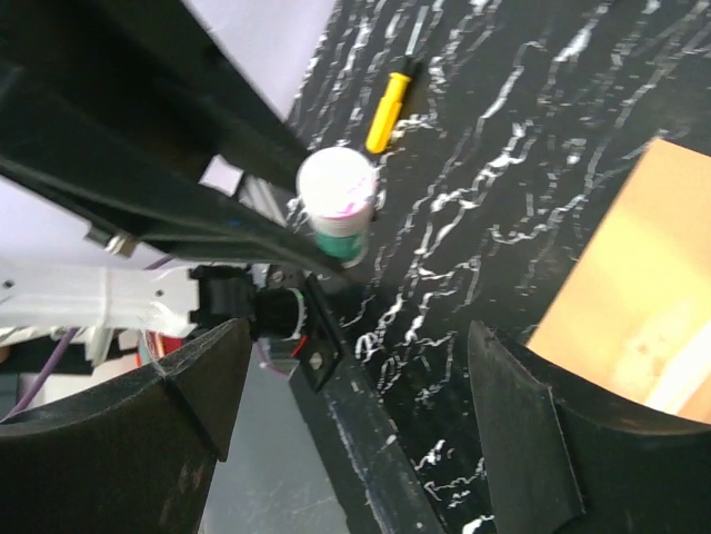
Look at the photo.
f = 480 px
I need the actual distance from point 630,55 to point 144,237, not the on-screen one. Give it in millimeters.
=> 315 mm
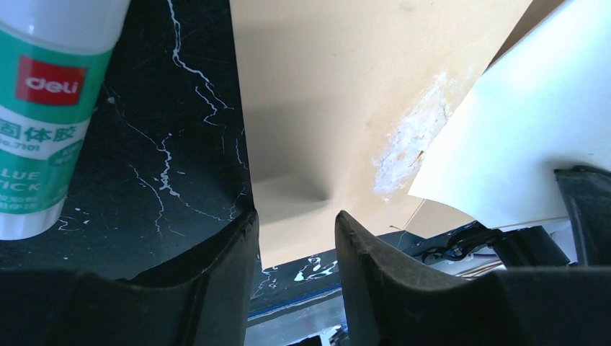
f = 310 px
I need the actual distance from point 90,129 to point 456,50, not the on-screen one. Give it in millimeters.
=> 112 mm
